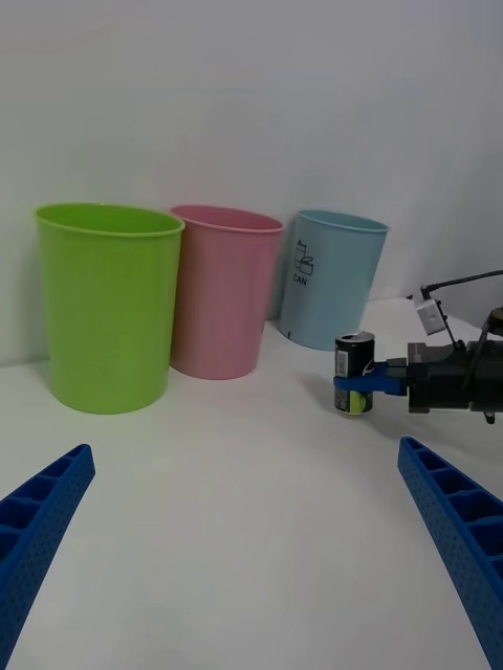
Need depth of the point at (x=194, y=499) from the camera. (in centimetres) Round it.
About 37 centimetres from the camera.
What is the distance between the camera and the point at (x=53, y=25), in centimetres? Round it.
40 centimetres or so.
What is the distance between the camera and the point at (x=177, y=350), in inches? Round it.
Depth: 22 inches.
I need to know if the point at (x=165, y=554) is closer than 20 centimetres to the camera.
no
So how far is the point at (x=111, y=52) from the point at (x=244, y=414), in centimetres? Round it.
About 43 centimetres.
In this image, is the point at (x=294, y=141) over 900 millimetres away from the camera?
no
